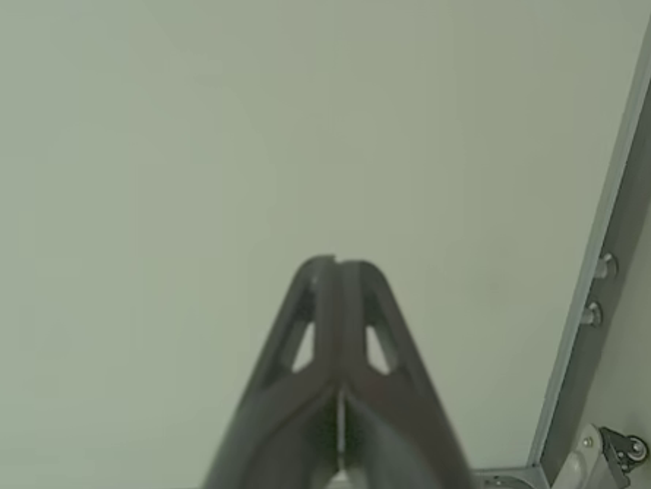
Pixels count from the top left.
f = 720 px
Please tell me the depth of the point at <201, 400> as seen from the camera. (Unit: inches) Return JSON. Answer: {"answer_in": 39.3}
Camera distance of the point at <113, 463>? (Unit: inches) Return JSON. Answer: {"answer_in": 41.1}
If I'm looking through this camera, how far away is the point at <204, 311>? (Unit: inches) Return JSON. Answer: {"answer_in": 36.0}
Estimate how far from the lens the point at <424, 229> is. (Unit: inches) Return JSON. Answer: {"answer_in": 34.6}
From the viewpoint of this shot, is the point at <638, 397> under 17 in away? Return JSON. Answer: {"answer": false}
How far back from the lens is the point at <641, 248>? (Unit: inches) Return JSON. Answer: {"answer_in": 36.6}
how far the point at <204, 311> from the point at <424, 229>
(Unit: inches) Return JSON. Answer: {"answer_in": 11.7}
